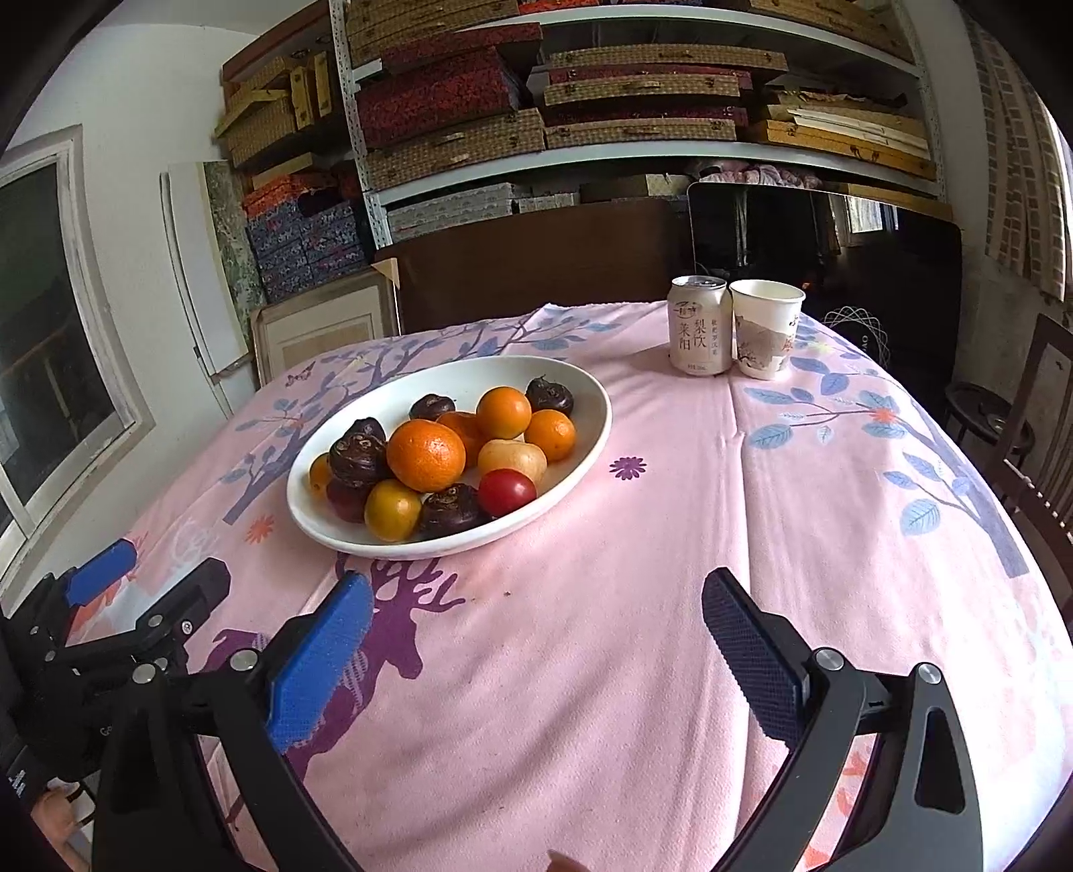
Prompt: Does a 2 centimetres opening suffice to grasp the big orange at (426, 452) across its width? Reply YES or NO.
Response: NO

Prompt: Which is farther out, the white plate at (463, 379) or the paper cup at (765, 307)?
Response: the white plate

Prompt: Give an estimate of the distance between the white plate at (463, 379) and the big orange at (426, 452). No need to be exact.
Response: 20 centimetres

